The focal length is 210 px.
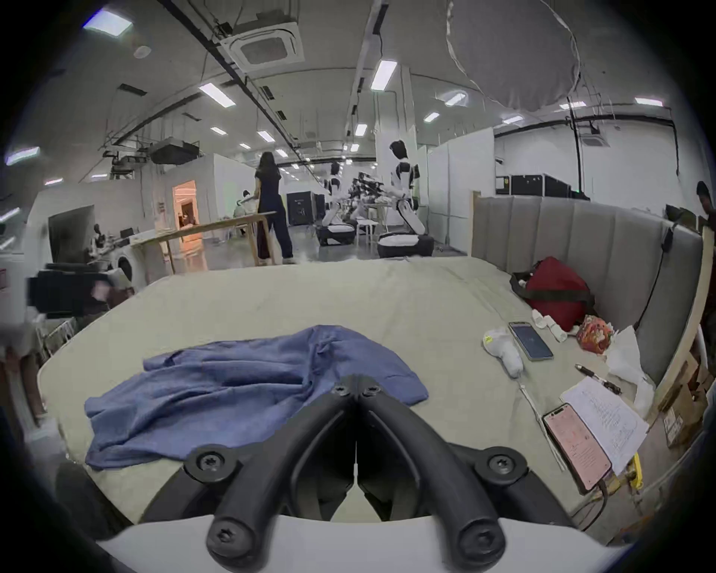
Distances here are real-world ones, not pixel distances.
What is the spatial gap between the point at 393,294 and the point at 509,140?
337.84 inches

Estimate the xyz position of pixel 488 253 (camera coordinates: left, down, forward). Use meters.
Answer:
(-0.646, -0.167, 0.916)

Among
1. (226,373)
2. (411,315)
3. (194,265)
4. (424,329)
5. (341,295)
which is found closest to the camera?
(226,373)

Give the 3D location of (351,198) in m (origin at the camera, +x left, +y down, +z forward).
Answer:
(0.128, -1.610, 3.657)

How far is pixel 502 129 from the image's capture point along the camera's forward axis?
5.084 metres

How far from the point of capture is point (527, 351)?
346 mm

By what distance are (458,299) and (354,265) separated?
0.539m

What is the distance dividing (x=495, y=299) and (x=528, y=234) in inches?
12.78

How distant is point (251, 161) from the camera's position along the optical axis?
21.259 feet

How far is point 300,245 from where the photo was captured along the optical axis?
424.3cm

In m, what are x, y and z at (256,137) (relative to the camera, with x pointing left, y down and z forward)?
(3.630, -5.335, 5.798)

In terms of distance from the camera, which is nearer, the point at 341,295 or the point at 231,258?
the point at 341,295

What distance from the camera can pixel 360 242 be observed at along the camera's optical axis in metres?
4.030

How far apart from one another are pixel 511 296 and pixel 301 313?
67.4cm

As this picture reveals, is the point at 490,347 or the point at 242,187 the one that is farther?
the point at 242,187

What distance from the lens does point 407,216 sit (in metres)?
2.466

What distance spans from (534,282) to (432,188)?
353.2 cm

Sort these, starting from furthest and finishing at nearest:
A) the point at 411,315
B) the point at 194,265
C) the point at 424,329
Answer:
the point at 194,265 > the point at 411,315 > the point at 424,329

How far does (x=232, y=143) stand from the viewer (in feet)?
19.023

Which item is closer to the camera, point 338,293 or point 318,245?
point 338,293

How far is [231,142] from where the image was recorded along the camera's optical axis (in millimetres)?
5714

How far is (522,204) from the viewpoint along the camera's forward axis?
0.629 meters

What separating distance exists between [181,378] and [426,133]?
8884 mm
